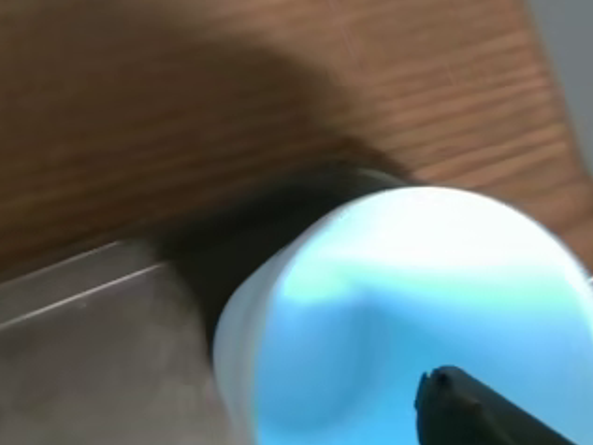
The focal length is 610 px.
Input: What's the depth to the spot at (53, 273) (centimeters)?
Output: 17.4
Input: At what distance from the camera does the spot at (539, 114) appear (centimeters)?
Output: 23.8
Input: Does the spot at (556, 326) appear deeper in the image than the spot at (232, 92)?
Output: nope
